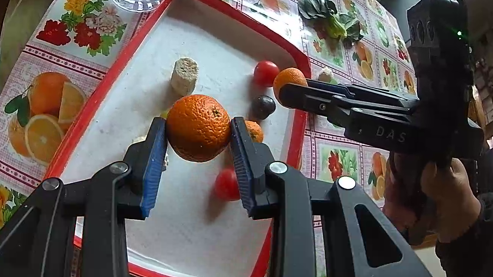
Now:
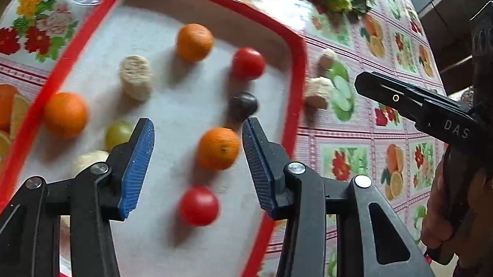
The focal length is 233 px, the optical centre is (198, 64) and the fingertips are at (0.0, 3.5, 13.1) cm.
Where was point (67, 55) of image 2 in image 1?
[124, 52]
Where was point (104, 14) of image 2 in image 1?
[155, 21]
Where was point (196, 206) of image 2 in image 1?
[231, 184]
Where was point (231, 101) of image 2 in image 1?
[254, 102]
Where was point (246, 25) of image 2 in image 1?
[264, 43]
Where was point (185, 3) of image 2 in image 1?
[215, 19]
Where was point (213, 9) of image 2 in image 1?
[239, 27]
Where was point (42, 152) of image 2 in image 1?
[95, 137]
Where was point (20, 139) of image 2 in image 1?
[77, 124]
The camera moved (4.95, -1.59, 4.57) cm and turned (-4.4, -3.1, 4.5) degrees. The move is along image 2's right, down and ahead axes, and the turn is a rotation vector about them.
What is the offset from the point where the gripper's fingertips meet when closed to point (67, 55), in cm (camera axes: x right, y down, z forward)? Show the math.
Same point in image 1: (124, 52)
Lens distortion: too large to triangulate
Depth by eye: about 16.8 cm
Right of the camera: about -10.6 cm
Down from the camera: about -0.7 cm
From the fingertips = (right, down, depth) - fingertips = (-10.6, -0.7, 16.8) - (0.0, 3.5, 13.1) = (-10.6, -4.2, 3.7) cm
If I closed now, would that point be between the fingertips? no
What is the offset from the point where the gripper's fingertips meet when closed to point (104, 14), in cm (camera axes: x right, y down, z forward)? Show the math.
Same point in image 1: (155, 21)
Lens distortion: too large to triangulate
Depth by eye: about 20.4 cm
Right of the camera: about -8.8 cm
Down from the camera: about -4.7 cm
From the fingertips = (right, down, depth) - fingertips = (-8.8, -4.7, 20.4) - (0.0, 3.5, 13.1) = (-8.8, -8.2, 7.3) cm
If I closed now, would that point be between the fingertips? no
